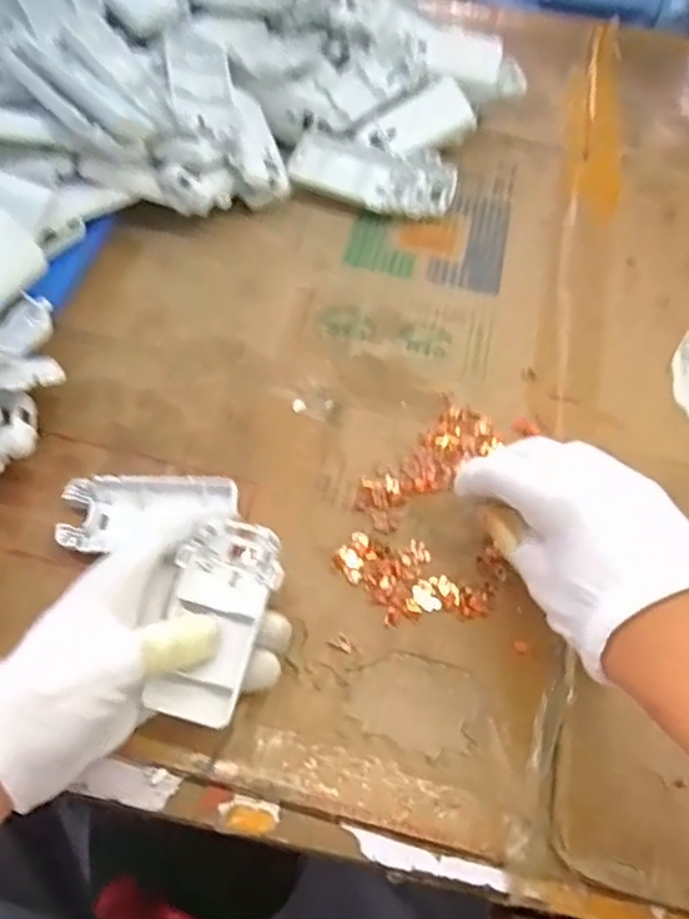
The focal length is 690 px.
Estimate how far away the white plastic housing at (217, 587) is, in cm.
33.8
